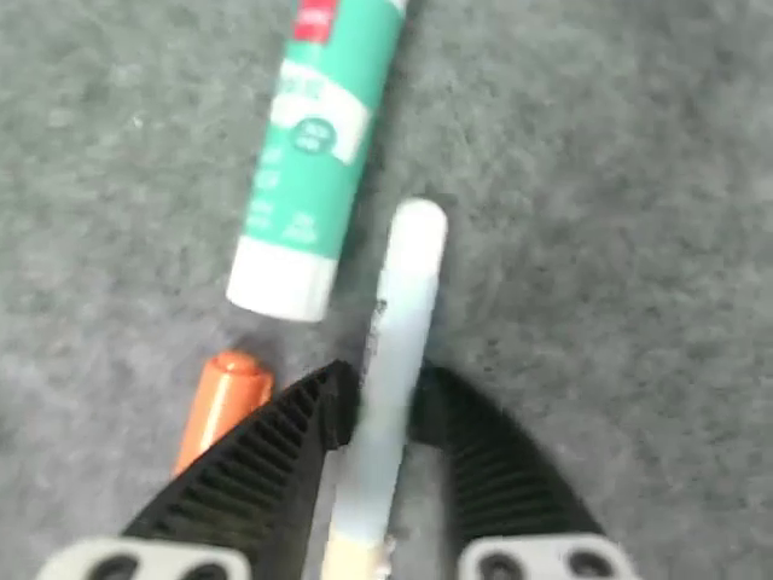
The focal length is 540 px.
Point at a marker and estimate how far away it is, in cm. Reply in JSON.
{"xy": [406, 293], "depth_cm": 11.3}
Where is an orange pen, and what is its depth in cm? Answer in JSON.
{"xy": [234, 386], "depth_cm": 10.9}
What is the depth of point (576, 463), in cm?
12.7
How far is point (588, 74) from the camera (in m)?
0.12
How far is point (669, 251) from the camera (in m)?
0.12
